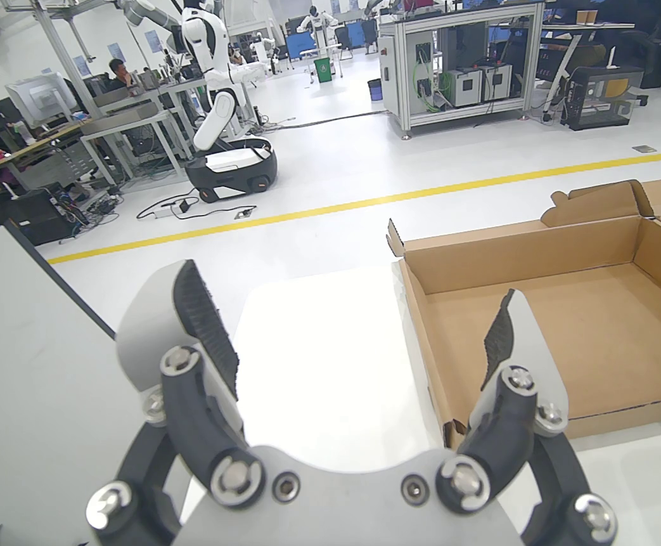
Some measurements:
Could you estimate how far the spot at (32,120) is from the camera? Roughly is fine.
Answer: Its depth is about 2.8 m.
Depth to the spot at (319,159), please. Roughly is fine.
Answer: The camera is 2.8 m from the spot at (319,159).
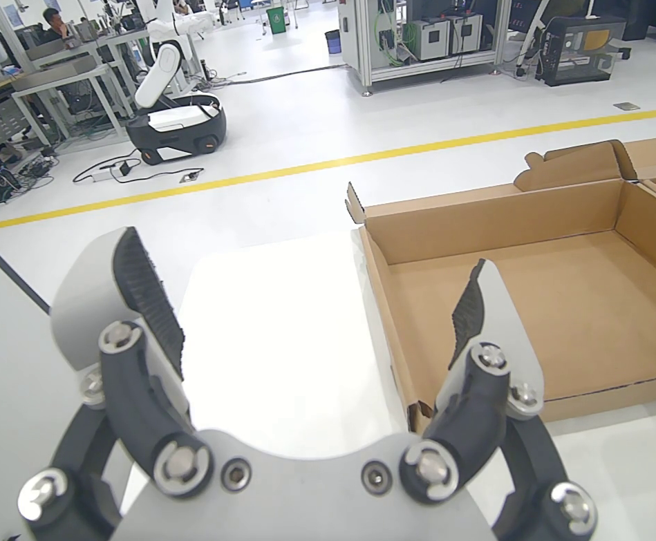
Could you estimate how far the spot at (231,244) is from the camera? Roughly is fine.
Answer: Its depth is about 1.6 m.
Depth to the spot at (493,133), please. Roughly is fine.
Answer: The camera is 2.0 m from the spot at (493,133).
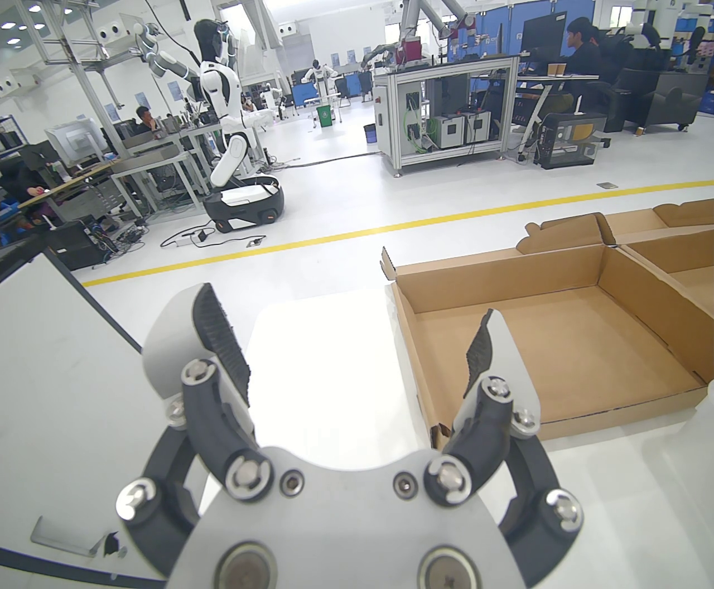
Could you estimate how far the spot at (344,270) is from the camera? Roughly is fine.
Answer: Its depth is about 1.7 m.
Depth to the spot at (343,411), please. Roughly is fine.
Answer: The camera is 0.3 m from the spot at (343,411).
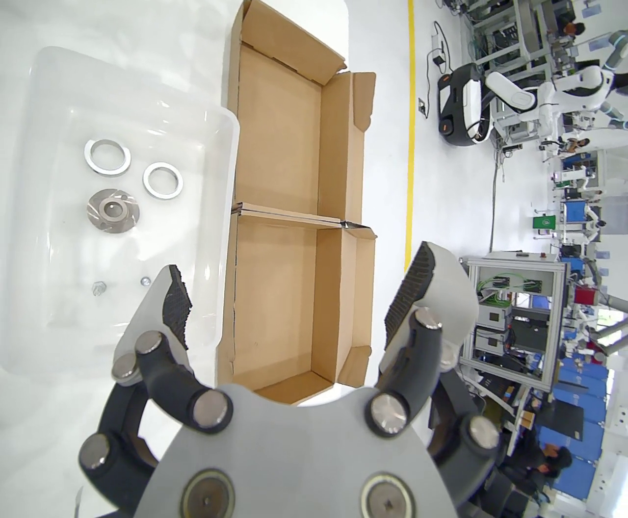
Could you estimate how far the spot at (446,29) is from the camera? Roughly is fine.
Answer: Its depth is about 2.3 m.
Depth to the spot at (559,240), please. Roughly is fine.
Answer: The camera is 4.8 m from the spot at (559,240).
